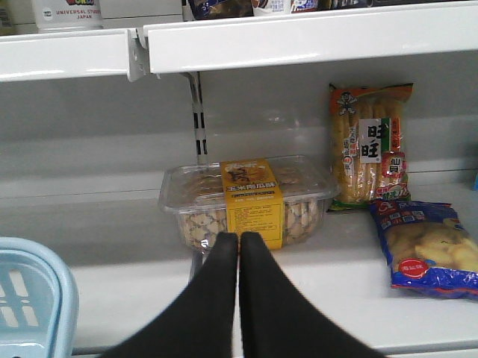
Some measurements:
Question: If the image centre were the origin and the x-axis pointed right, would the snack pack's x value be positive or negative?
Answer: positive

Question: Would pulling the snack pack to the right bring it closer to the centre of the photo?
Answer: no

